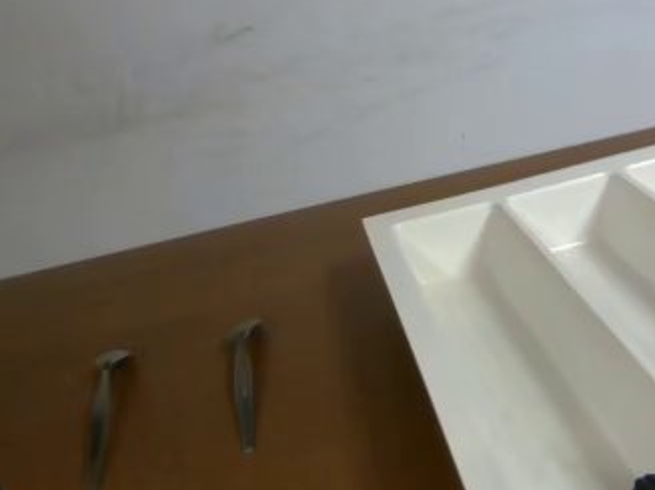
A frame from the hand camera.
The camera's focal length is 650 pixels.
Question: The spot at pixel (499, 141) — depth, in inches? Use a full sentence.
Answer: The depth of the spot at pixel (499, 141) is 24.6in.

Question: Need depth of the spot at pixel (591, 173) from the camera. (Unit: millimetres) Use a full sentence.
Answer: The spot at pixel (591, 173) is at a depth of 452mm.

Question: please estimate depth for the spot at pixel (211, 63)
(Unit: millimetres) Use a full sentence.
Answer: The spot at pixel (211, 63) sits 582mm from the camera.

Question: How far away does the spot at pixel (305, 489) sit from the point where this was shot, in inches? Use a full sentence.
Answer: The z-distance from the camera to the spot at pixel (305, 489) is 12.5in.

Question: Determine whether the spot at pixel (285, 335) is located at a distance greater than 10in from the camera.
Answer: Yes.

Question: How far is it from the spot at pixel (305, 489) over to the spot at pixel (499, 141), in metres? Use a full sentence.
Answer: A string stretched from the spot at pixel (305, 489) to the spot at pixel (499, 141) would measure 0.416m.

